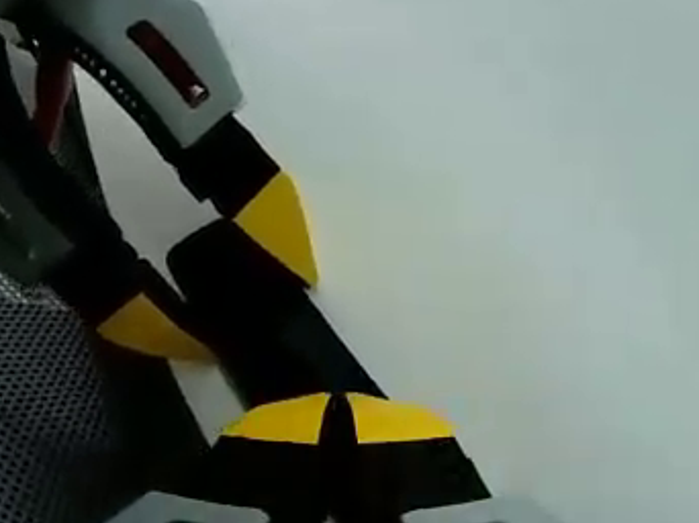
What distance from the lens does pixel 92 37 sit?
0.247ft

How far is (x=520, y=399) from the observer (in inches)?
5.51

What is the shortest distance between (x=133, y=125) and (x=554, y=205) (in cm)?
20.4

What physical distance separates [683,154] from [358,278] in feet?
0.54

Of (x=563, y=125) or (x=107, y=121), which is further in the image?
(x=107, y=121)

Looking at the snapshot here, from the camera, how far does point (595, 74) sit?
171mm

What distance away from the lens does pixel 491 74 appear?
0.18 metres

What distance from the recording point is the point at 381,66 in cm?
18.7

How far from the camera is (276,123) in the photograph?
0.605ft

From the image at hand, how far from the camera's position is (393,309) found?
0.16 metres

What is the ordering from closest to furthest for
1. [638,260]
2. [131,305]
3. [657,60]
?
[131,305] < [638,260] < [657,60]

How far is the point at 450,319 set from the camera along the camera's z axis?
5.97 inches

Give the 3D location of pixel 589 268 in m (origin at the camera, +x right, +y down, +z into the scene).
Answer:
(0.093, 0.005, 0.149)

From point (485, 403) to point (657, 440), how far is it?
0.08 metres

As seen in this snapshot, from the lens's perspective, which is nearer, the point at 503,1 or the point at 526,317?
the point at 526,317

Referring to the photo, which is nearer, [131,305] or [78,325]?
[131,305]

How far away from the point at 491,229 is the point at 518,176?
2.6 cm

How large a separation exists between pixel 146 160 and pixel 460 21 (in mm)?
173

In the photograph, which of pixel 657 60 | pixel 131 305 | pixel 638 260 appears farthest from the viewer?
pixel 657 60

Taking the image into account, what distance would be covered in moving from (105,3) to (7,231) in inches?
2.76

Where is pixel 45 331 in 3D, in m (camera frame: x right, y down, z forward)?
(-0.134, 0.037, 0.157)

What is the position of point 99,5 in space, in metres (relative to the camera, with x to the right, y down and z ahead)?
(-0.057, -0.056, 0.072)

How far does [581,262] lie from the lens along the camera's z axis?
0.15 meters
